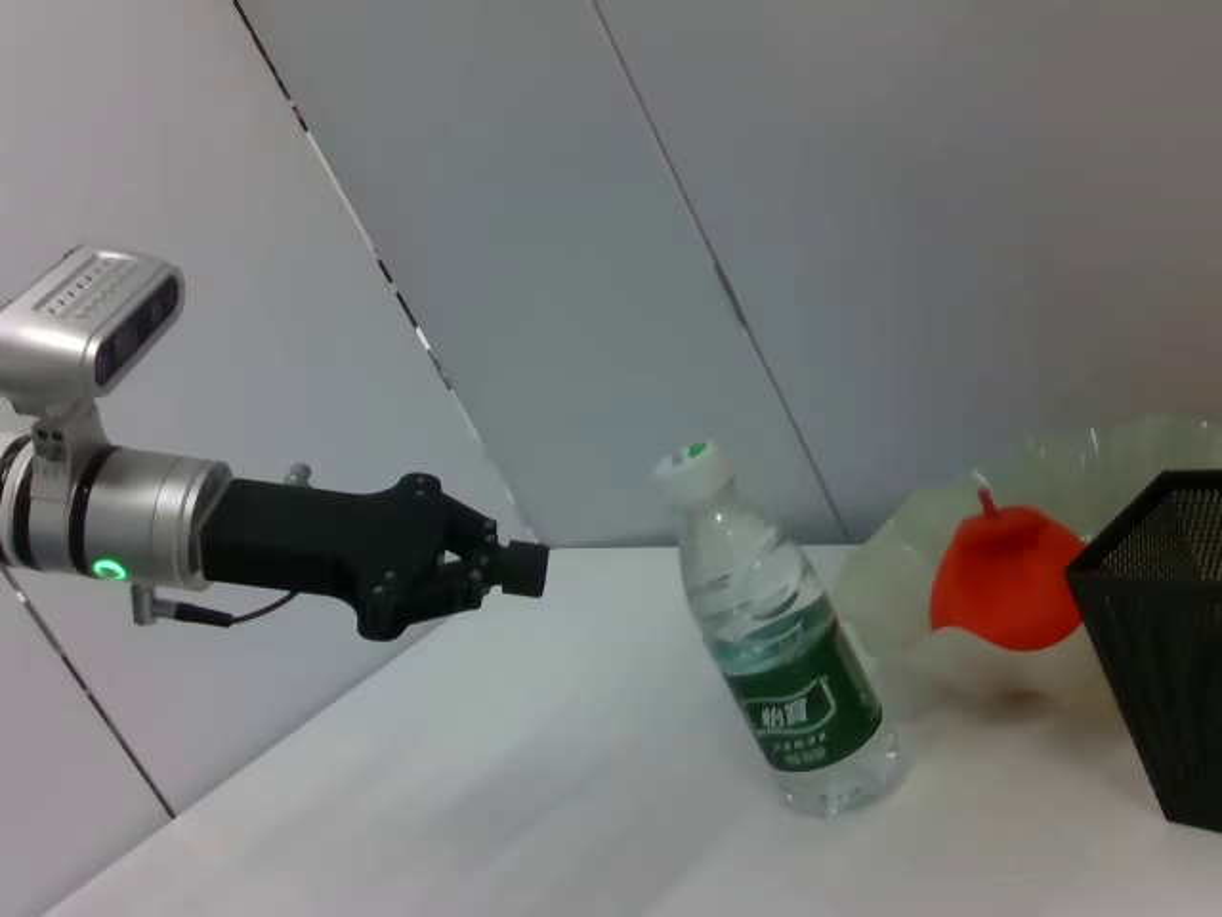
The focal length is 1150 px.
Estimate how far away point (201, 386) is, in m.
0.976
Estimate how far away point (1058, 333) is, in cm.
63.0
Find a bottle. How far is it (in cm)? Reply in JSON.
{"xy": [791, 671], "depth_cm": 50.3}
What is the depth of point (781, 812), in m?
0.555
